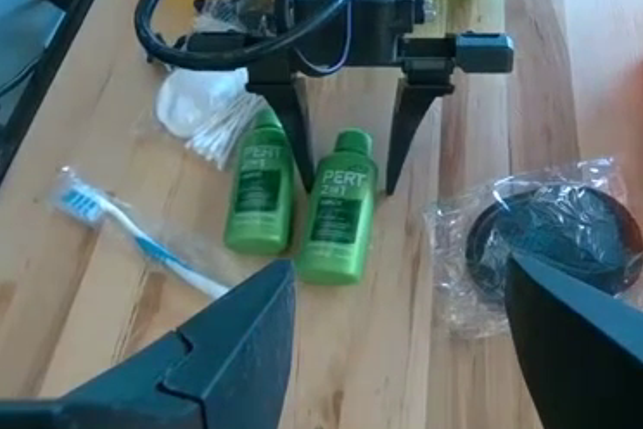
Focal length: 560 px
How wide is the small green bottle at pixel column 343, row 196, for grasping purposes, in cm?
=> 3.8 cm
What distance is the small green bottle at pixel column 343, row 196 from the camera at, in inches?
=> 13.0 in
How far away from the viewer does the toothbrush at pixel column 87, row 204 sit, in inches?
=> 14.3 in
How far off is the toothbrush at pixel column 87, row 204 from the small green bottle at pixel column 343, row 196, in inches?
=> 6.8 in
